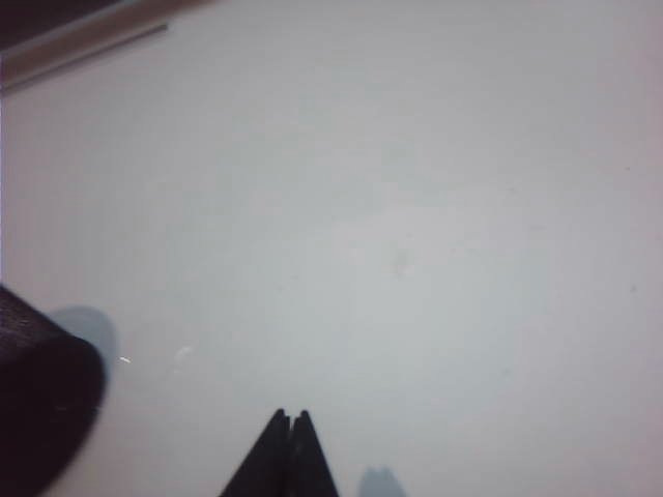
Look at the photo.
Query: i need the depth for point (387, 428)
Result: 15.9 cm
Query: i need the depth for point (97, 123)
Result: 40.5 cm
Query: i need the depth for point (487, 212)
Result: 20.4 cm
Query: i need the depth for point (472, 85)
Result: 26.5 cm
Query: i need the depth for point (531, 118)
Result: 23.2 cm
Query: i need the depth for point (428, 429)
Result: 15.5 cm
